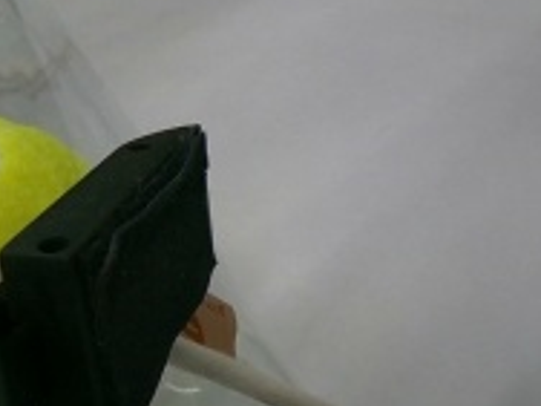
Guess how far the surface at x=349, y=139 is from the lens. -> roughly 22.5 cm
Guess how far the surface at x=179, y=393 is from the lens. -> roughly 16.9 cm
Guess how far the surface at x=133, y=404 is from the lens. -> roughly 8.0 cm
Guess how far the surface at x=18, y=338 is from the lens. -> roughly 7.4 cm
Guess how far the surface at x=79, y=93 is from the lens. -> roughly 29.3 cm
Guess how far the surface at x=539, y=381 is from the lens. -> roughly 14.2 cm
